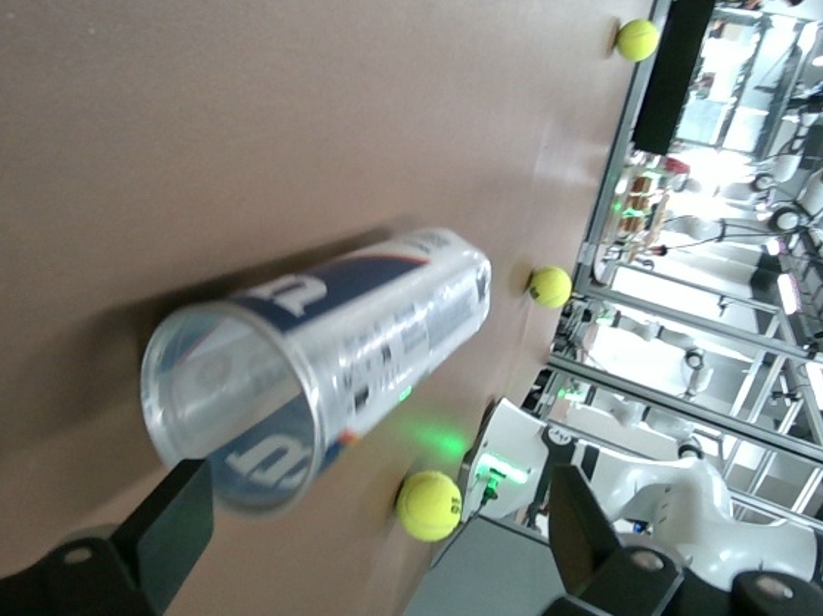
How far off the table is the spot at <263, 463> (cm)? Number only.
4.9
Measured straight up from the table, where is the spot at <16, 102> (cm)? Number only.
0.0
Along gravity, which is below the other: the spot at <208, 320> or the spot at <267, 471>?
spot at <208, 320>
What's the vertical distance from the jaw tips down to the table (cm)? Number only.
9.9
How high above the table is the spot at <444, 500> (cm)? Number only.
4.5
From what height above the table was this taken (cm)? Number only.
14.4
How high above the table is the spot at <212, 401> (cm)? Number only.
2.4
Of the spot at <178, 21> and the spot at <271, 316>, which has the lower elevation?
spot at <178, 21>
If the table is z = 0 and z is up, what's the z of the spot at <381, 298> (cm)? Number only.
5.3
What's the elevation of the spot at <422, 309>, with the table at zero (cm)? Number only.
6.4
